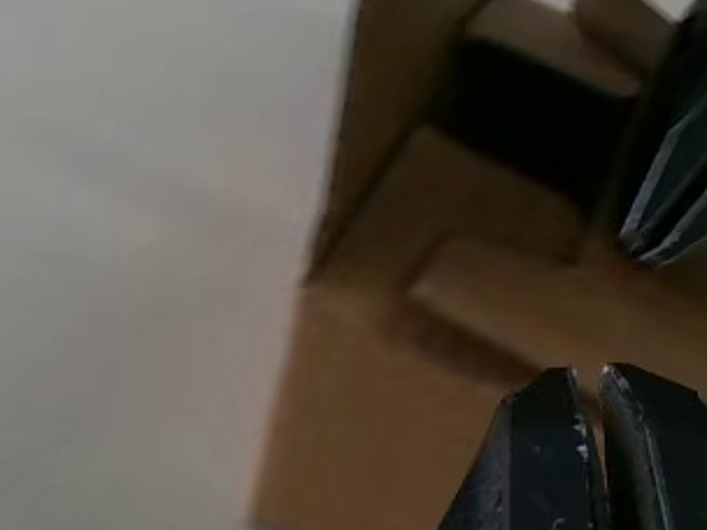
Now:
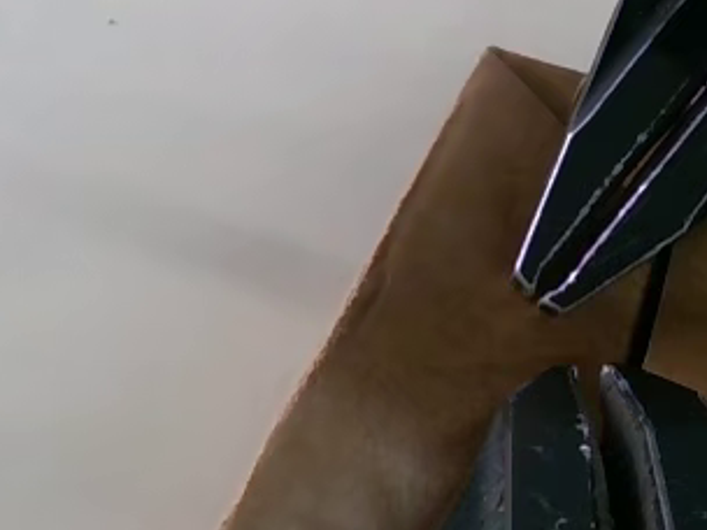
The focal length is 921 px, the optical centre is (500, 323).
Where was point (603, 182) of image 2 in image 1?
moved
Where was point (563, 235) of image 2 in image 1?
moved
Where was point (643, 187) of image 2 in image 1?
moved
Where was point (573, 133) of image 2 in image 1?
moved
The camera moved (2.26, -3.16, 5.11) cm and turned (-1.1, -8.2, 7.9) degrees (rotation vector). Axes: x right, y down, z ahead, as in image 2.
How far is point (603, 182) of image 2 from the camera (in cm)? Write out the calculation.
Match in image 1: it moved, so can't triangulate
Depth by eye ≈ 10.6 cm
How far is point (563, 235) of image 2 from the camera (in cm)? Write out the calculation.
Match in image 1: it moved, so can't triangulate
Depth by eye ≈ 10.6 cm
